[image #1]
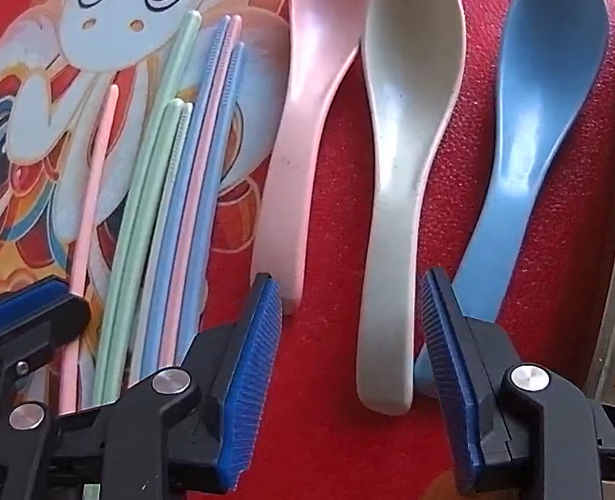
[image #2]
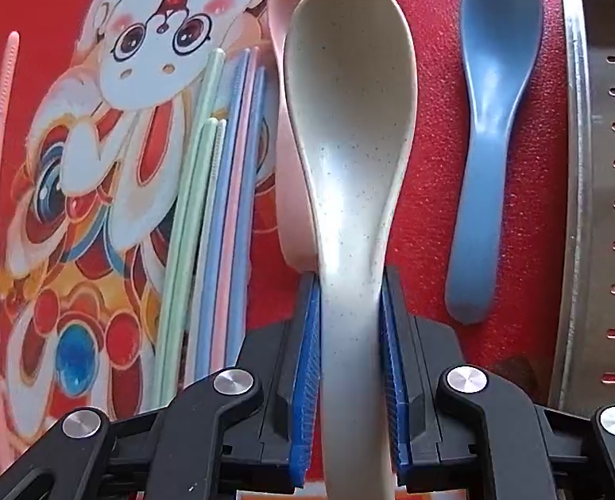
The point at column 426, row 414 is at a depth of 79 mm.
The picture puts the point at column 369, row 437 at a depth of 106 mm.
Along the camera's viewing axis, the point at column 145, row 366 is 218 mm out.
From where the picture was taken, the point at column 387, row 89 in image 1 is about 155 mm away.
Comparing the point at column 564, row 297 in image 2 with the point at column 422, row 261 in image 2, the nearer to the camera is the point at column 564, row 297 in image 2.
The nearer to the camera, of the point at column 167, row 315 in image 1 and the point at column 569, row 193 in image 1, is the point at column 569, row 193 in image 1.
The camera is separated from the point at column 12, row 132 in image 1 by 224 mm.
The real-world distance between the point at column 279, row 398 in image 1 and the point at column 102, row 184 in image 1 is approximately 116 mm.
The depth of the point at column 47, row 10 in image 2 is 344 mm.
